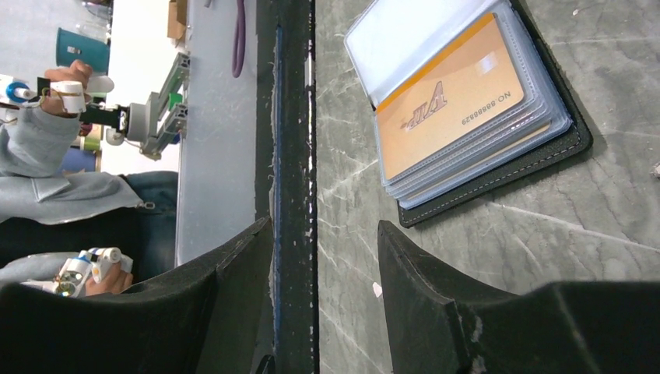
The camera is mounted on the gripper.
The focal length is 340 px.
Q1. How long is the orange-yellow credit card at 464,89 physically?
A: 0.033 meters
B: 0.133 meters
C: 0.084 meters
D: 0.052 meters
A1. C

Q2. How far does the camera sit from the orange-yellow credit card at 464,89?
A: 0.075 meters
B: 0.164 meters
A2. B

